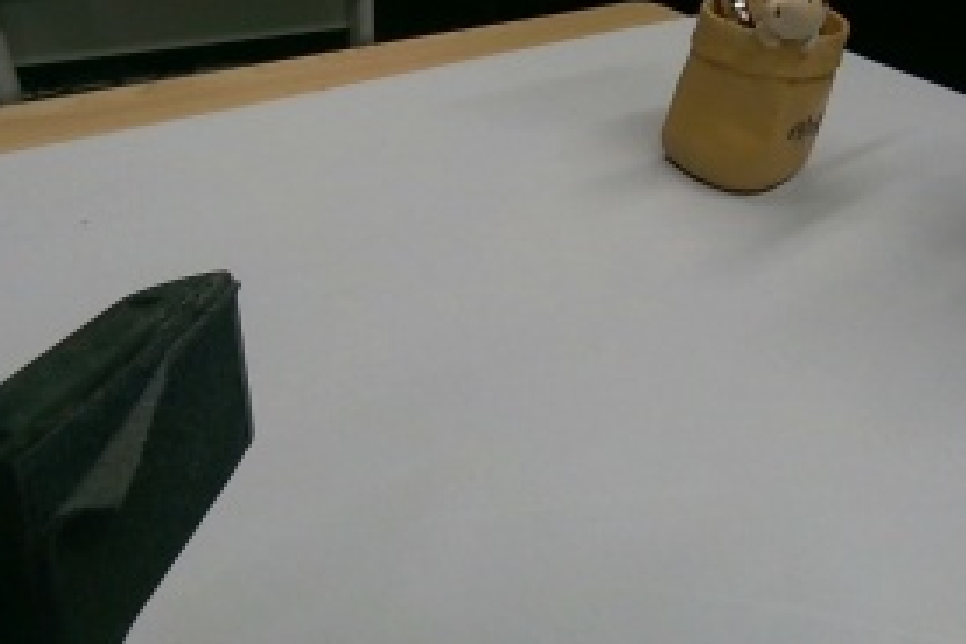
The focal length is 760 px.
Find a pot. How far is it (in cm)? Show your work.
Pixel: (754, 99)
Endpoints: (684, 73), (825, 113)
Span in the image = √((825 − 684)² + (113 − 73)²) = 147 px
Actual span ≈ 7.2 cm
Distance = focal length × actual span ÷ span in the image = 760 × 7.2 ÷ 147 = 37.2 cm
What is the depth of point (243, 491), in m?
0.206
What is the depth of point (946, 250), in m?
0.357
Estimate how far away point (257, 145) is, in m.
0.370
